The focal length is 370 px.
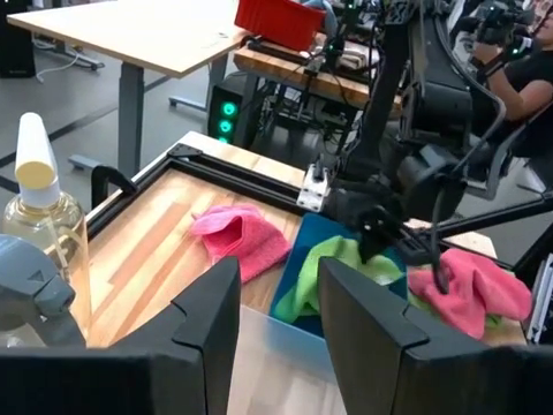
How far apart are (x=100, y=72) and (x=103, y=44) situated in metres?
2.22

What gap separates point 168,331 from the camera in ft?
0.20

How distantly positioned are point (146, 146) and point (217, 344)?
8.588 ft

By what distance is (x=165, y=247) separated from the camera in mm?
612

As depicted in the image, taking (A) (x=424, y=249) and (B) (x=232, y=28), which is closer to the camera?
(A) (x=424, y=249)

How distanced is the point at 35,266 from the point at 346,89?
5.391ft

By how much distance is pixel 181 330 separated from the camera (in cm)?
6.2

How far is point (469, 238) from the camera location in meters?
0.85

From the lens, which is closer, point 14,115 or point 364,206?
point 364,206

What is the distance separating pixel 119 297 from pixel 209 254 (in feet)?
0.54

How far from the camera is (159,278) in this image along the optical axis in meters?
0.56

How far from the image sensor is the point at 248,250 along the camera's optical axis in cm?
61.4

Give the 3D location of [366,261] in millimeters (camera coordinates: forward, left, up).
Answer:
(576, -136, -81)

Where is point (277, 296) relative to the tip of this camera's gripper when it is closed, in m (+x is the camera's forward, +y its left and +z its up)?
(0.429, 0.002, -0.109)

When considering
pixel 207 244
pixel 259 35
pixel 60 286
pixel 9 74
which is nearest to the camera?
pixel 60 286

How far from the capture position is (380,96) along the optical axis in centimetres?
63.5

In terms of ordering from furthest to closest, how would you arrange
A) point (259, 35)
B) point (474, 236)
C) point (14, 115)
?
point (14, 115)
point (259, 35)
point (474, 236)

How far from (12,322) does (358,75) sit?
180.4 cm

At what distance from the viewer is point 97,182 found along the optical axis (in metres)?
0.68

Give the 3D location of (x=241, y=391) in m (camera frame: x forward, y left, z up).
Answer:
(0.453, 0.044, -0.226)

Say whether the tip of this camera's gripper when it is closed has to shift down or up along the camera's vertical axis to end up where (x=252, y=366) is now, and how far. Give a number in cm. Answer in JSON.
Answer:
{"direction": "down", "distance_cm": 18.7}

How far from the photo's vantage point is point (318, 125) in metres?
2.87

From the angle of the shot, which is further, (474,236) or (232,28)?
(232,28)

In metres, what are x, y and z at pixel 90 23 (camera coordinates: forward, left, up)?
(1.545, 0.801, 0.792)

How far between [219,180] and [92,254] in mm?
313

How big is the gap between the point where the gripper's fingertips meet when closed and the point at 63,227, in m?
0.29

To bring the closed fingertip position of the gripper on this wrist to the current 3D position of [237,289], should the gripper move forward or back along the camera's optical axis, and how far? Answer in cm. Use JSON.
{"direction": "back", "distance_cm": 1.9}
